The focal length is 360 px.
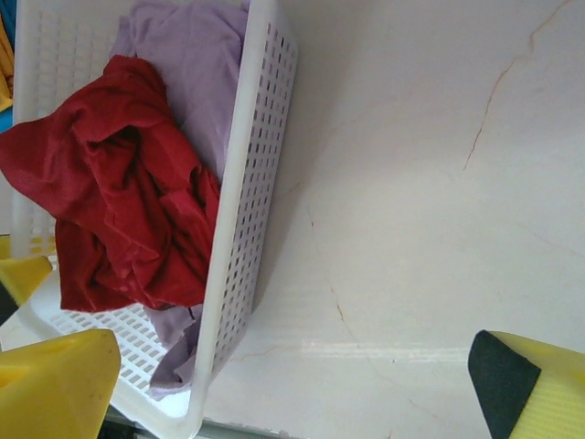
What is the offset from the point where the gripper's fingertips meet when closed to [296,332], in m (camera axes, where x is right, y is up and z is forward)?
(0.004, -0.067, 0.226)

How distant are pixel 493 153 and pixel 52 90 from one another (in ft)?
1.259

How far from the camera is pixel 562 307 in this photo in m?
0.221

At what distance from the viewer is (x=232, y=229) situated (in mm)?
219

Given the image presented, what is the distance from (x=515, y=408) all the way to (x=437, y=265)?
0.615 feet

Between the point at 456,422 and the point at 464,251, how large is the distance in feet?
0.414

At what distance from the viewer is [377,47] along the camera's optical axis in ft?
0.859

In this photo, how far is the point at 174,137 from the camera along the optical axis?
0.277 metres

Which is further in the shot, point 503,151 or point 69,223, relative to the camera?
point 69,223

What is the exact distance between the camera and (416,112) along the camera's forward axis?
253 millimetres

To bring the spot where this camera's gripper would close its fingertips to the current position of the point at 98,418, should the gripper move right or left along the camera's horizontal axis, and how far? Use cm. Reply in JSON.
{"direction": "left", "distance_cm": 4.8}

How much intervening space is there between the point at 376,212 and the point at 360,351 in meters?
0.114

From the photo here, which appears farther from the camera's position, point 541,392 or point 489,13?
point 489,13

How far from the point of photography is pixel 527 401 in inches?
2.86

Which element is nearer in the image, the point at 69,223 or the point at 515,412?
the point at 515,412

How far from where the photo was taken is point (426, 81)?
0.248m

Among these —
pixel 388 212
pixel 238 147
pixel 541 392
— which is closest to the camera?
pixel 541 392

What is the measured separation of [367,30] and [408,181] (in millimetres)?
116

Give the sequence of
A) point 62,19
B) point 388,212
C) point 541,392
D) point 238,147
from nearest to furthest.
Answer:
point 541,392 < point 238,147 < point 388,212 < point 62,19

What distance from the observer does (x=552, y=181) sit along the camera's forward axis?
217 mm

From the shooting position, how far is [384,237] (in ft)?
0.894

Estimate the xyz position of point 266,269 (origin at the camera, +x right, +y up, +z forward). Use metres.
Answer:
(-0.022, -0.045, 0.329)

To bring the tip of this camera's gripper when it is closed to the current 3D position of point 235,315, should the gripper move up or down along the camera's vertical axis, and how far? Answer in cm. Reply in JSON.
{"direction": "down", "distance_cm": 4.1}

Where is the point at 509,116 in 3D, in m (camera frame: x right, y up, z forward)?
(0.138, 0.065, 0.225)

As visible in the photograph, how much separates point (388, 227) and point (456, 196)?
53mm

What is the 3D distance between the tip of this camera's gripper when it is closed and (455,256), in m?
0.192

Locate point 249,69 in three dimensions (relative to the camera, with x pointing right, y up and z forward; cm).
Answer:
(-2.3, 8.4, 20.2)
